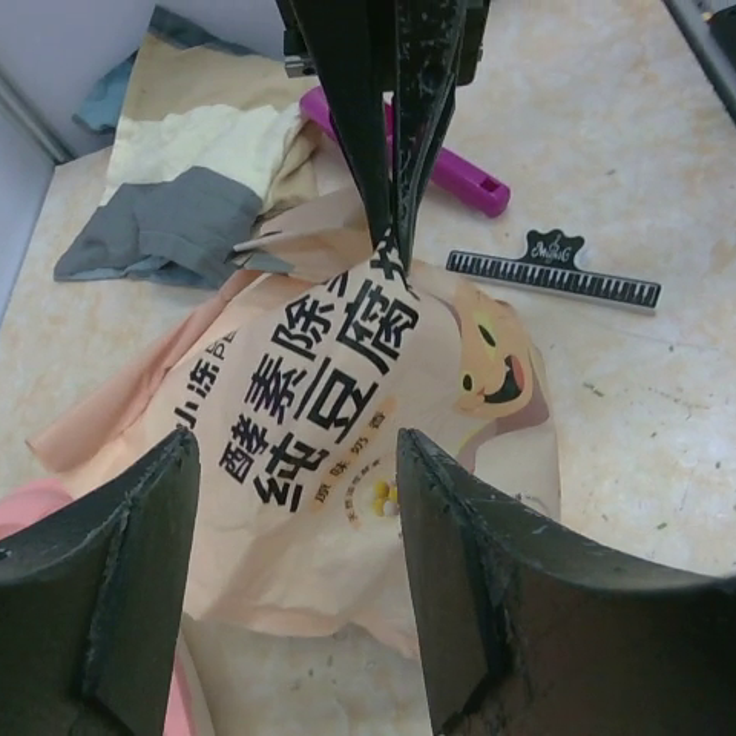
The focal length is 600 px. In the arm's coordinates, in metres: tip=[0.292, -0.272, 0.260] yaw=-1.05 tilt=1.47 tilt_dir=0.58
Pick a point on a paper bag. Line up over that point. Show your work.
Paper bag: at (295, 376)
Spot straight below the gripper: (497, 621)
Error right in the picture ~ -0.027 m
Error up in the picture ~ 0.056 m
Picture right, in the arm's axes = (cos(yaw), sin(yaw)) = (cos(-1.05), sin(-1.05)) = (0.498, -0.867)
Picture up, in the arm's axes = (-sin(yaw), cos(yaw)) = (0.867, 0.498)
Move = error right * picture right + error up * picture up = -0.027 * (0.498, -0.867) + 0.056 * (0.867, 0.498) = (0.035, 0.051) m
New position = tip + move = (0.292, -0.272) + (0.035, 0.051) = (0.327, -0.221) m
Distance to move = sqrt(0.035**2 + 0.051**2) = 0.062 m
Lined up before moving (within 0.02 m)? 0.062 >= 0.02, so no
